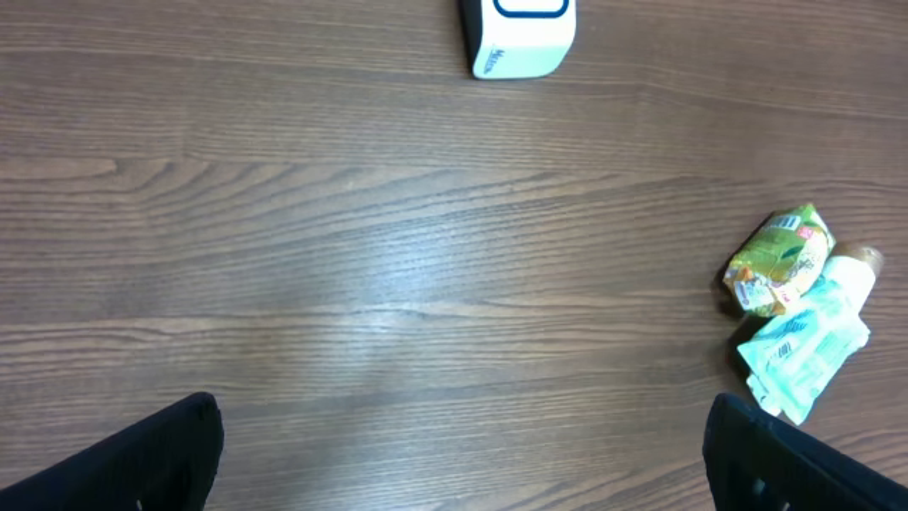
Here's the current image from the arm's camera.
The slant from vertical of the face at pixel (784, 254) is 36 degrees.
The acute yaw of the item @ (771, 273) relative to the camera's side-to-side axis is 41 degrees.
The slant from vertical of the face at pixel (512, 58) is 7 degrees.
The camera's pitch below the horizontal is 73 degrees.
